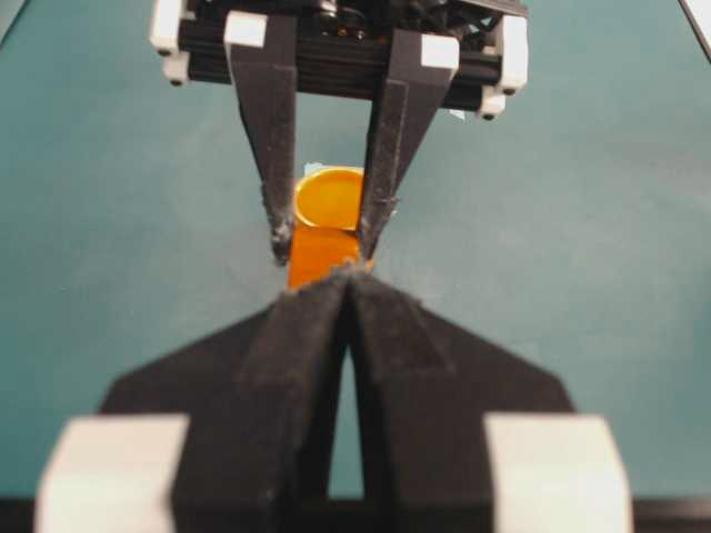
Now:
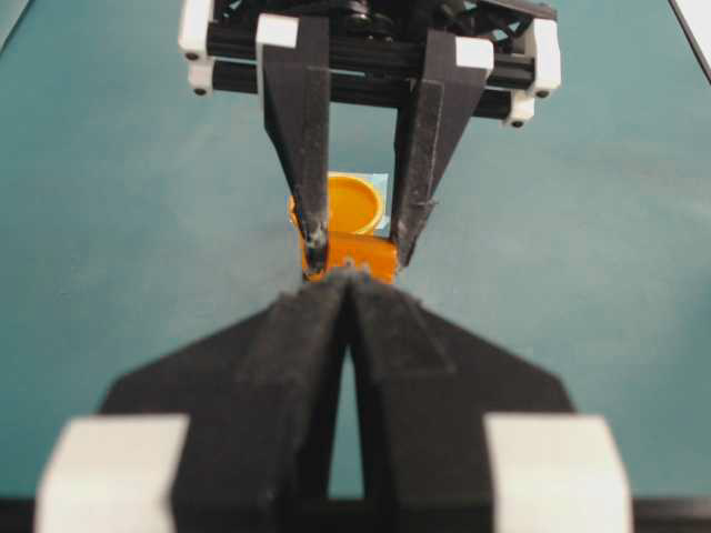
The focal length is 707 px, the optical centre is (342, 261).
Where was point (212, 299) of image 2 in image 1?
[212, 296]
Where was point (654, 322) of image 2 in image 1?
[658, 318]
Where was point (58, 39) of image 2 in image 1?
[56, 33]
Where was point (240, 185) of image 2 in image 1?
[240, 181]
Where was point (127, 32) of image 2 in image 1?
[125, 26]
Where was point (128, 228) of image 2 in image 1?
[127, 225]
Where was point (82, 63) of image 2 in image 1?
[80, 58]
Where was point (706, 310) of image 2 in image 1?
[709, 305]
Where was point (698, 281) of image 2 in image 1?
[702, 276]
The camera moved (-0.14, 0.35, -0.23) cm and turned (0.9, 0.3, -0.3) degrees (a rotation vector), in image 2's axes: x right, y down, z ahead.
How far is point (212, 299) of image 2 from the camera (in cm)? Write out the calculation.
Match in image 1: (212, 296)
Lens distortion: small
Without the rotation = (212, 296) rotated by (-0.9, -0.3, 0.3) degrees = (208, 306)
Shift in y = 306 - 299 = 7 px, too small to triangulate
Depth by eye: about 29.5 cm
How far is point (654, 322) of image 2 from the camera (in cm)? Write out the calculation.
Match in image 1: (658, 318)
Lens distortion: small
Without the rotation = (658, 318) rotated by (-0.9, -0.3, 0.3) degrees = (654, 331)
Shift in y = 331 - 322 = 9 px, too small to triangulate
Depth by eye: about 29.5 cm
